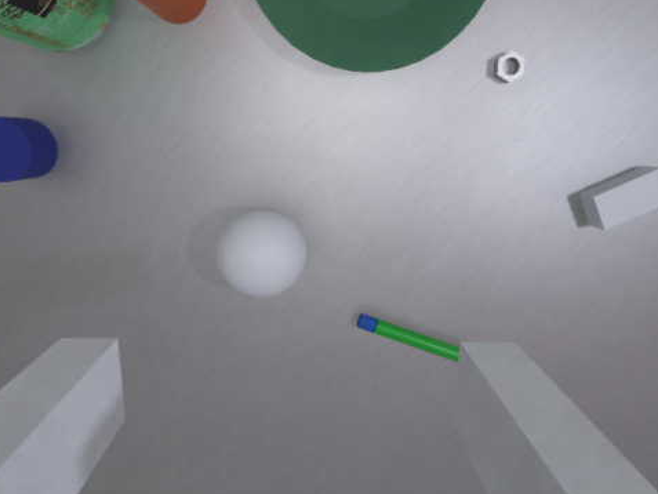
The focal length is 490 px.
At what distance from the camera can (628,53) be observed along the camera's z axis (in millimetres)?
318

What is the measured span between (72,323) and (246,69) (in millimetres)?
218

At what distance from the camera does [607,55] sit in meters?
0.32

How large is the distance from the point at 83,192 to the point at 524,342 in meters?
0.33

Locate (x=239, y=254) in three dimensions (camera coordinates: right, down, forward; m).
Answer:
(-0.052, 0.004, 0.287)

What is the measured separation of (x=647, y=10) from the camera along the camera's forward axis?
313 mm

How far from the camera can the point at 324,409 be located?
0.37 meters

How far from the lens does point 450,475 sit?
0.38 m

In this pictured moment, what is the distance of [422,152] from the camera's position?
0.33 metres

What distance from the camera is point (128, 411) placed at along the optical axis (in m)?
0.37

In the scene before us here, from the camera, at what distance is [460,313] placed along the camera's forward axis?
0.35m

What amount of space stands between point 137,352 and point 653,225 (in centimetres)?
37.2

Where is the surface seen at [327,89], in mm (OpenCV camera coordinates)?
(-1, -101, 320)

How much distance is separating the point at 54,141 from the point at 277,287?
0.587 feet
